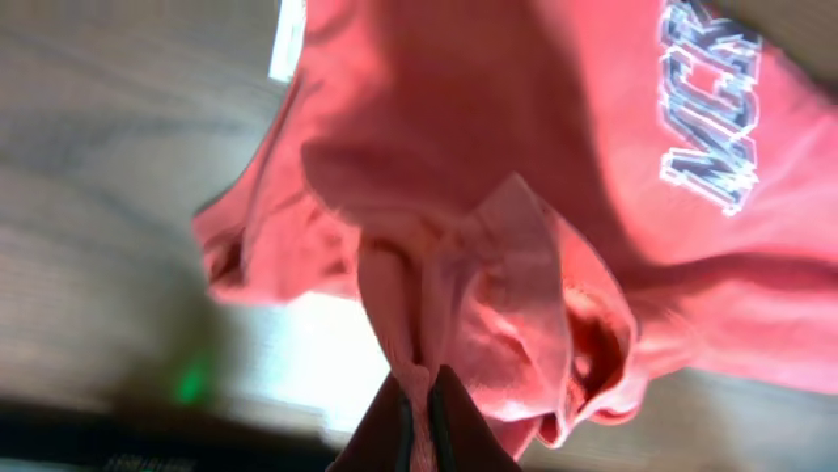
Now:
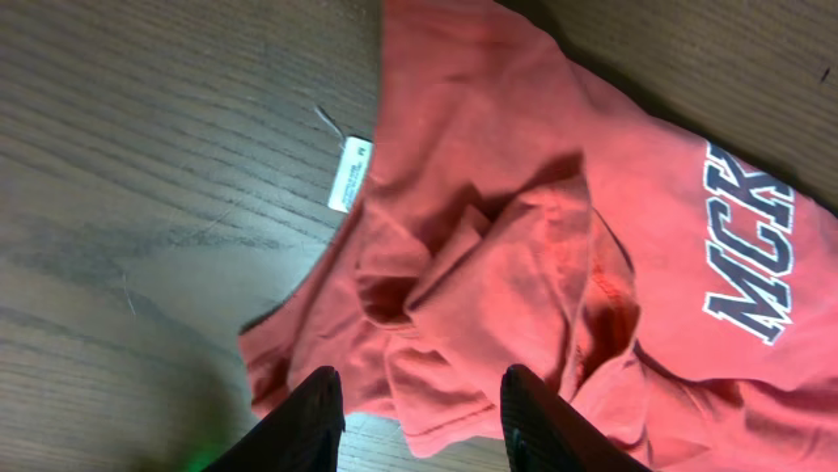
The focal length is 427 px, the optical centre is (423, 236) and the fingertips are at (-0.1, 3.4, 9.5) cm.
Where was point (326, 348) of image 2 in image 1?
[277, 224]
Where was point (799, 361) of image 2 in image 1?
[766, 226]
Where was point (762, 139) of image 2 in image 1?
out of view
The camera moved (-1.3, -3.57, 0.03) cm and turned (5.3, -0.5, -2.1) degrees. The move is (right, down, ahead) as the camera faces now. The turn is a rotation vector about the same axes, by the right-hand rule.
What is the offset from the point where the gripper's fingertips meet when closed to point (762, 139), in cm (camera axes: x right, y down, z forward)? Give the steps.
In image 1: out of view, so can't triangulate
Depth: about 18.6 cm
Right of the camera: about 15.0 cm
Down from the camera: about -4.3 cm
From the fingertips = (right, down, depth) - fingertips = (15.0, -4.3, 18.6) - (-0.1, 3.4, 9.5) = (15.1, -7.7, 9.1) cm
Is that point where the fingertips would close? no
